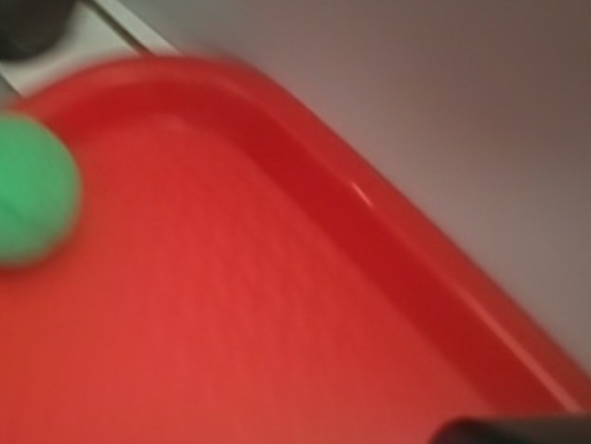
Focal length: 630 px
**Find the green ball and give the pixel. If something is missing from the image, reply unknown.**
<2, 191>

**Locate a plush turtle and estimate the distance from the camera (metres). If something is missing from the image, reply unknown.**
unknown

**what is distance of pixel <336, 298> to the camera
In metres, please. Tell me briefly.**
The depth is 0.185 m.

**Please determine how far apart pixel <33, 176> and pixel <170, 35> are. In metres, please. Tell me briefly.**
It's about 0.104 m.

